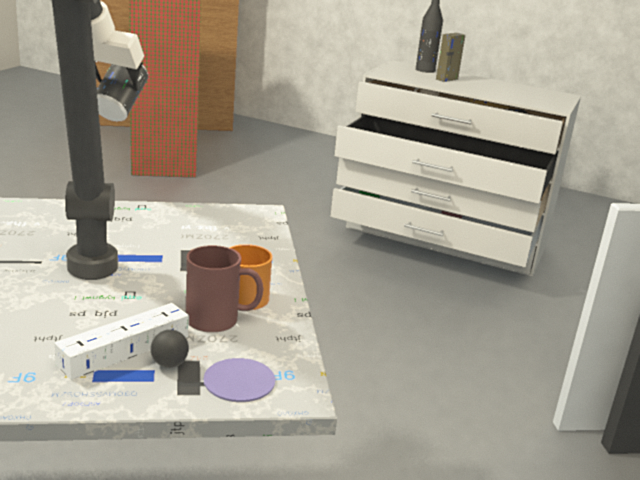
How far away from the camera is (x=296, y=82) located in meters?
4.066

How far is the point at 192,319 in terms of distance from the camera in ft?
3.960

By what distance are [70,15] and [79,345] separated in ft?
1.429

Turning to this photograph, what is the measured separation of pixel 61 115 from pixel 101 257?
2.899 meters

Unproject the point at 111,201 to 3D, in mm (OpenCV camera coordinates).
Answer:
(-333, -62, 1289)

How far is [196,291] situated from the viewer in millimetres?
1182

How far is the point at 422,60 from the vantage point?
2931mm

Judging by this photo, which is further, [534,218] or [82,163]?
[534,218]

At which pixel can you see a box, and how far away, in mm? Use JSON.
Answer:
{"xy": [116, 341], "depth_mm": 1099}

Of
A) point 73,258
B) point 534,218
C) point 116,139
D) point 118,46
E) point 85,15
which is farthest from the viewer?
point 116,139

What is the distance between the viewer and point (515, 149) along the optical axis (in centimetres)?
277.2

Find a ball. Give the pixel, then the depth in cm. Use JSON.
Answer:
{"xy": [169, 348], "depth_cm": 108.7}

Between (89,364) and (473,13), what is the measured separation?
294.6 centimetres

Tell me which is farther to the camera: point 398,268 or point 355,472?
point 398,268

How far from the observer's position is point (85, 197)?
1.259 meters

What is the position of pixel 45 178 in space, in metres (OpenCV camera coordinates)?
(-1.107, -0.248, 3.254)

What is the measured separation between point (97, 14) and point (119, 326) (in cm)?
58.2

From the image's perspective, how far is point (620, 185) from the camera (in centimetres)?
361.0

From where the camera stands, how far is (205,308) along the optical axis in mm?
1189
